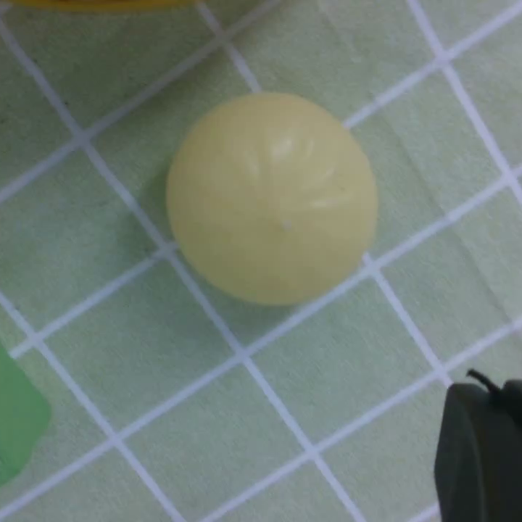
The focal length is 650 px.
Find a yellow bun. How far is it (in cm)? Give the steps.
Position in the image: (270, 185)
Edges: (207, 114), (335, 284)
Span in pixels = sqrt((335 - 207)^2 + (284 - 114)^2) = 213 px
True span ≈ 5.3 cm
Depth = focal length * true span / span in pixels = 650 * 5.3 / 213 = 16.2 cm
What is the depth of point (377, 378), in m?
0.207
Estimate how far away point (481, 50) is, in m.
0.189
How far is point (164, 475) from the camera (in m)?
0.209
